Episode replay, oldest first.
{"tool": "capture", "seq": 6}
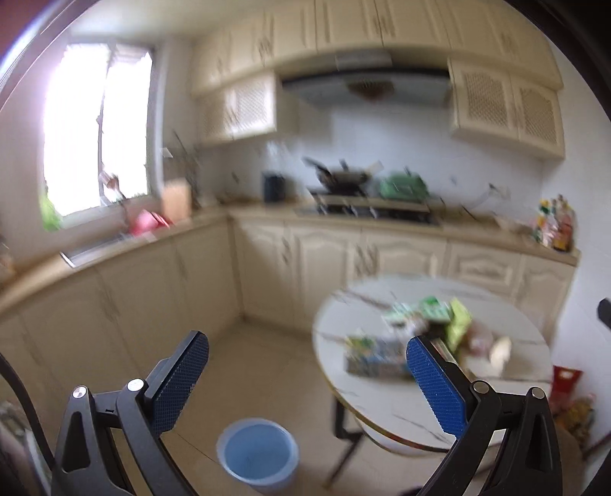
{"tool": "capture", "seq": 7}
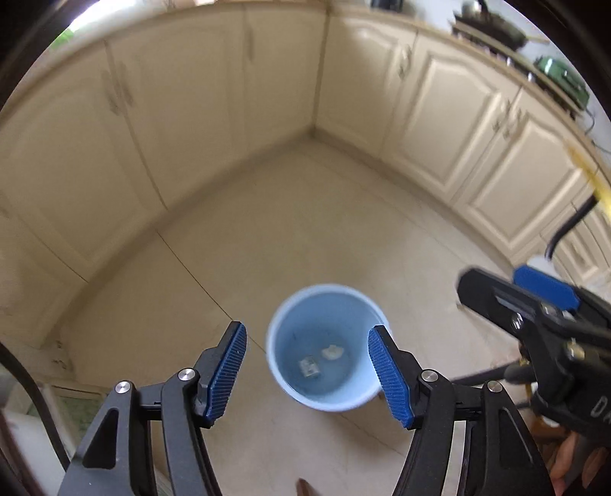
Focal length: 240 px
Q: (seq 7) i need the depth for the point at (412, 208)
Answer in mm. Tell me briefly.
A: The point at (412, 208) sits about 582 mm away.
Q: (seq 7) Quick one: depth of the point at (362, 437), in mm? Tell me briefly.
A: Approximately 314 mm.
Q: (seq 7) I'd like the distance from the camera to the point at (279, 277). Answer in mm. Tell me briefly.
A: 439 mm.
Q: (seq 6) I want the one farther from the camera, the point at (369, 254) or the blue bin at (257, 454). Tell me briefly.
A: The point at (369, 254), I'd say.
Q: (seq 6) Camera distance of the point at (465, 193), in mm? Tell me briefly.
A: Looks like 1229 mm.
